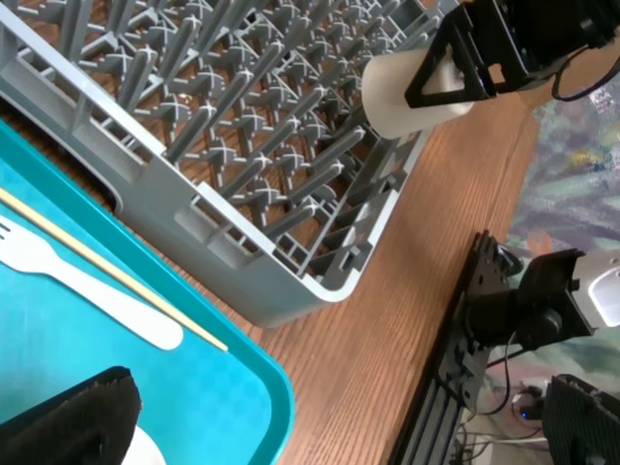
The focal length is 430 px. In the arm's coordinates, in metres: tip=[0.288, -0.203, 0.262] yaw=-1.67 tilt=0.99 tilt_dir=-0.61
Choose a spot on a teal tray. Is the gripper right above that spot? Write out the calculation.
Teal tray: at (216, 419)
Spot straight below the gripper: (112, 394)
Error right in the picture: about 0.078 m
Error up in the picture: about -0.017 m
Picture right, in the arm's axes = (cos(yaw), sin(yaw)) = (cos(-1.67), sin(-1.67)) = (-0.099, -0.995)
Picture up, in the arm's axes = (-sin(yaw), cos(yaw)) = (0.995, -0.099)
Move = error right * picture right + error up * picture up = 0.078 * (-0.099, -0.995) + (-0.017) * (0.995, -0.099) = (-0.025, -0.076) m
Goal = tip + move = (0.288, -0.203) + (-0.025, -0.076) = (0.263, -0.279) m
Distance to move = sqrt((-0.025)^2 + (-0.076)^2) = 0.080 m
Lined up (within 0.02 m)? 0.080 >= 0.02, so no
